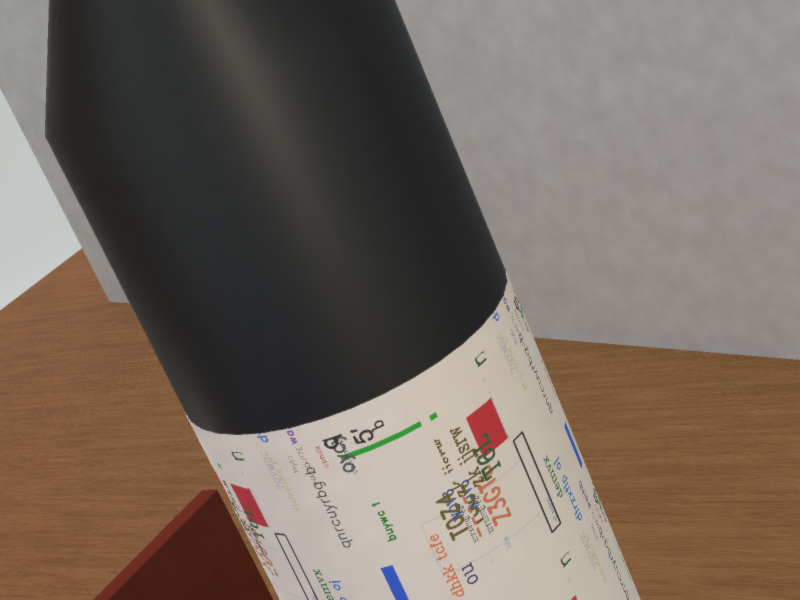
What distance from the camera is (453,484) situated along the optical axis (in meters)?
0.381

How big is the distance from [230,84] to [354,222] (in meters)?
0.041

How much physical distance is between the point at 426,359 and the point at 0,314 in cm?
603.6

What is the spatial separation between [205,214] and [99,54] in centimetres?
4.1

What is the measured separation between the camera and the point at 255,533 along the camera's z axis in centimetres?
40.3

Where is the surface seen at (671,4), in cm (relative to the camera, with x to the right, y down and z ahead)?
(53.8, -58.5, 322.4)

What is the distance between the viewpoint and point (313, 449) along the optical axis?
37.5cm

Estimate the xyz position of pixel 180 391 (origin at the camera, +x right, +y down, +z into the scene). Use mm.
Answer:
(-53, 22, 392)

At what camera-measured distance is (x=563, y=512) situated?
403mm

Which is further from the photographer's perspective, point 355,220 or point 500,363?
point 500,363

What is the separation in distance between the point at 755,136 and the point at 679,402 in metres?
0.631

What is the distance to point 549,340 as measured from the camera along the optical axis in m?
4.087

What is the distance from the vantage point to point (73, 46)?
0.357 meters

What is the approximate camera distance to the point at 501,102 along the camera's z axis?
3741mm

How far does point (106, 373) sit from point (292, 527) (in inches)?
190.99

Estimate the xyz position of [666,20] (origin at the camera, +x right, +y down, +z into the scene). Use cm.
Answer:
(53.3, -55.9, 325.5)

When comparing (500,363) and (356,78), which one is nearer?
(356,78)

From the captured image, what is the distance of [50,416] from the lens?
5.003 m

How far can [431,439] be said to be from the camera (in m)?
0.377

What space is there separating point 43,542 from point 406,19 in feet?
5.349
